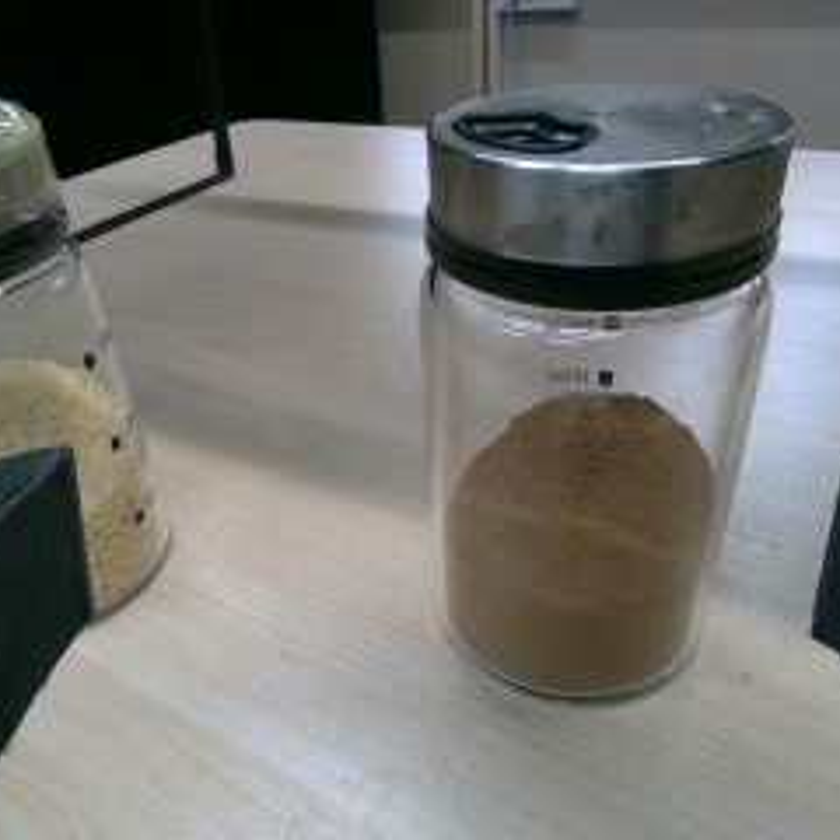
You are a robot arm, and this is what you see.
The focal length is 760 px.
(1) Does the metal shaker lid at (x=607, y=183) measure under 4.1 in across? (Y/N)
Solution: Y
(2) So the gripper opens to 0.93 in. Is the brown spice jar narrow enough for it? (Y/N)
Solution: N
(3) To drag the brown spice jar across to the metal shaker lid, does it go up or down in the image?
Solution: up
